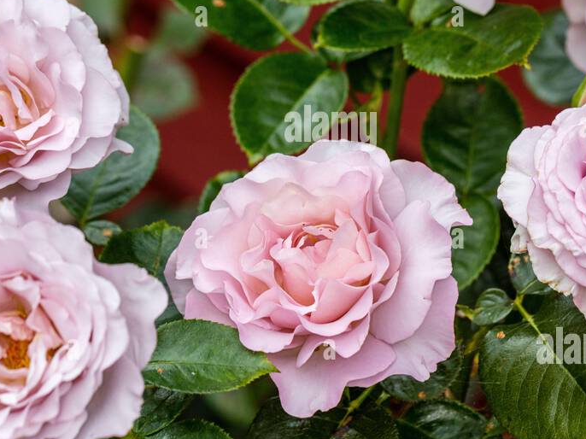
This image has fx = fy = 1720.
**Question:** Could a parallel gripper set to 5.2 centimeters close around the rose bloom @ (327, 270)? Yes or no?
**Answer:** no

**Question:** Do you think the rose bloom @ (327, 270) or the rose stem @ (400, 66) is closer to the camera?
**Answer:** rose bloom

